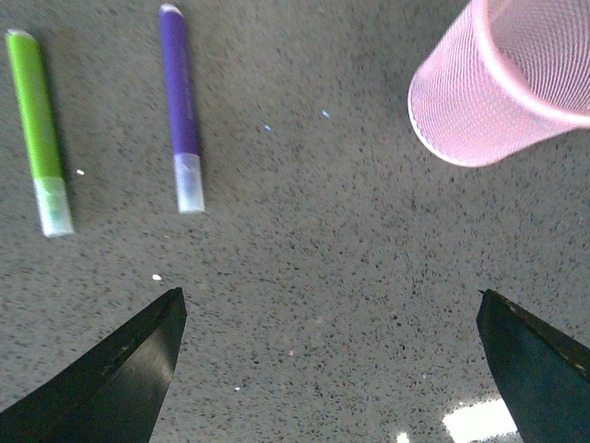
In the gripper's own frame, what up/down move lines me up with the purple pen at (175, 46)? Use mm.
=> The up/down offset of the purple pen at (175, 46) from the tool axis, in gripper coordinates, is 53 millimeters up.
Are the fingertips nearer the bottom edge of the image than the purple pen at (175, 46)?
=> Yes.
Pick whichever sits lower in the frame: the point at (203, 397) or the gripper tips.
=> In the frame, the point at (203, 397) appears lower than the gripper tips.
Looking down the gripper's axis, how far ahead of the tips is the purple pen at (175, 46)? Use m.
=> Roughly 0.171 meters.
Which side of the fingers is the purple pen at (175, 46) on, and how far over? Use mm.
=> Roughly 81 millimeters to the left for the purple pen at (175, 46).
